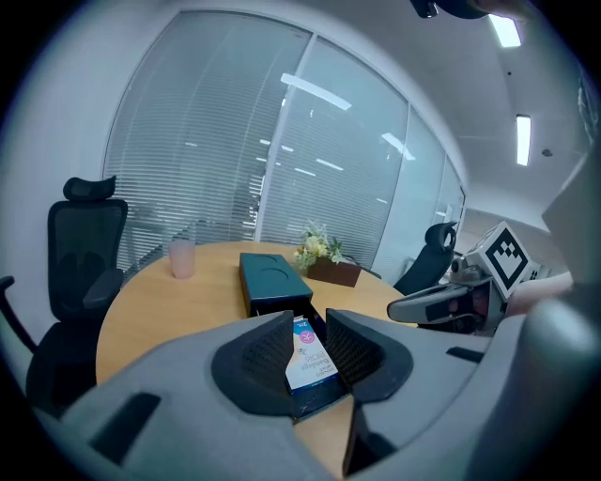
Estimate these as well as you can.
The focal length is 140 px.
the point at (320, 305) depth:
39.8 cm
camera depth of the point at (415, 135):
100.6 cm
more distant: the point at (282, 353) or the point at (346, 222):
the point at (346, 222)
